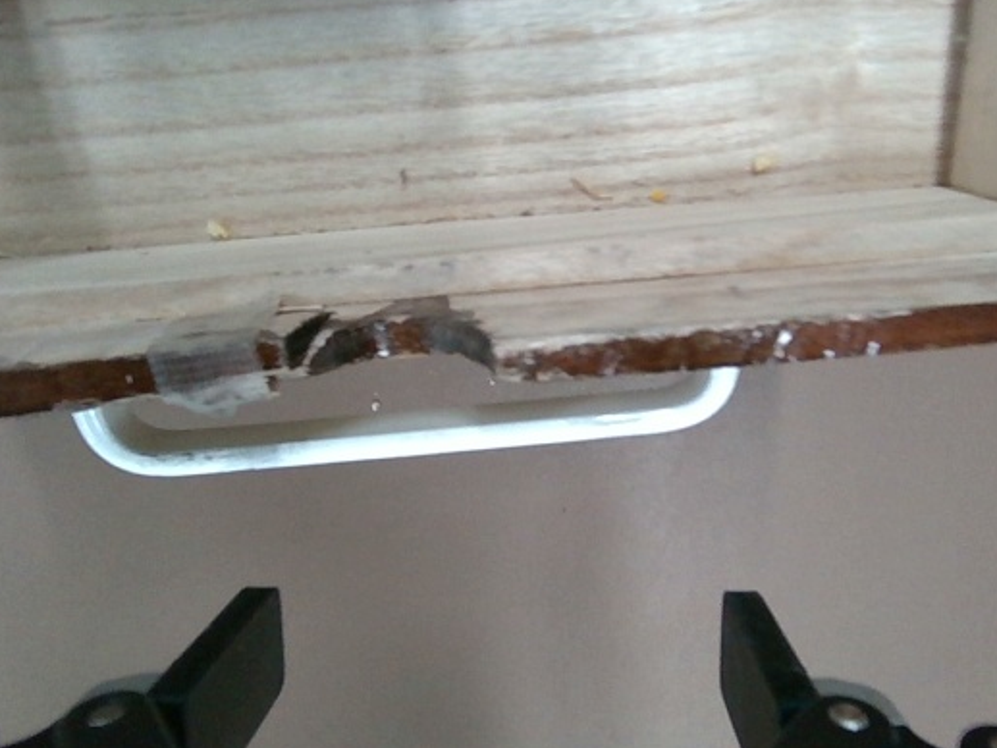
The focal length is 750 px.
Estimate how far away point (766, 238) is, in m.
0.190
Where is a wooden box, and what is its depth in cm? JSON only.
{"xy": [261, 132], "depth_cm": 22.8}
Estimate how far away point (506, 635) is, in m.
0.388
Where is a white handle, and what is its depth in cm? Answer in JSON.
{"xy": [120, 438], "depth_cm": 21.3}
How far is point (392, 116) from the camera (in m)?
0.230
